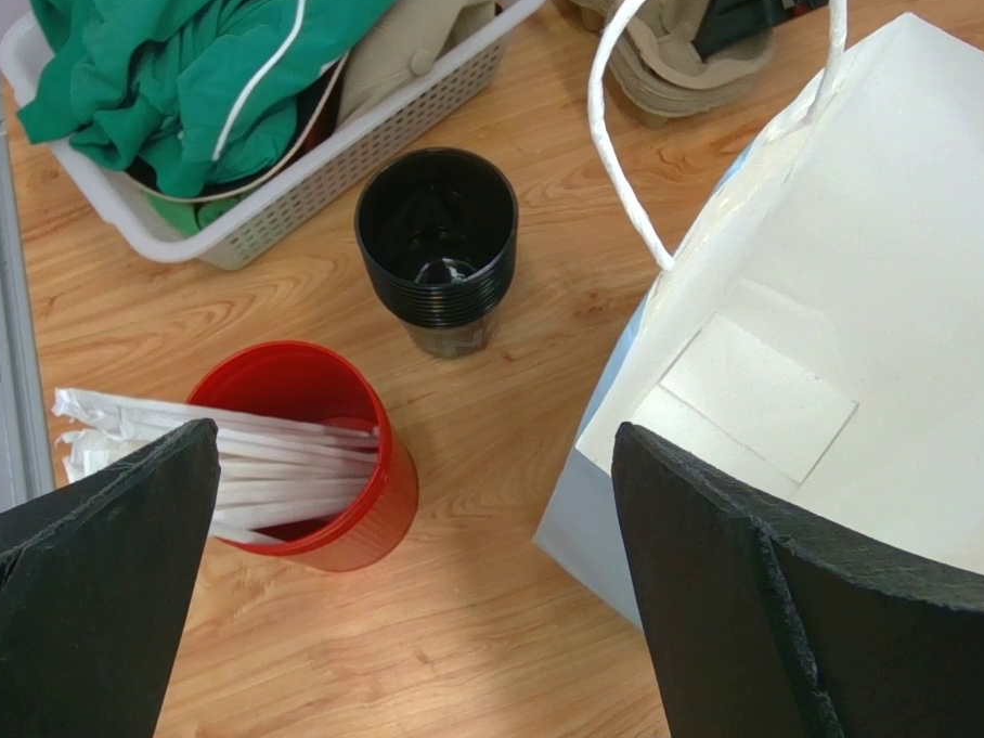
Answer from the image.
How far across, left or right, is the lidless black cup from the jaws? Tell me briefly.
It comes to 1.1 centimeters to the right.
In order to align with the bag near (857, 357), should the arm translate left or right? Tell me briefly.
From what I can see, right.
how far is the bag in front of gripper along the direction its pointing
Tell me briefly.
Still 19.4 centimeters.
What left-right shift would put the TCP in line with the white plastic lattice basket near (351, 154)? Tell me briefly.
4.9 centimeters to the left, approximately.
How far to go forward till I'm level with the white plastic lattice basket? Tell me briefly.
Close to 34.7 centimeters.
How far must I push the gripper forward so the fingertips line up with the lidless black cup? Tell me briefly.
26.5 centimeters ahead.
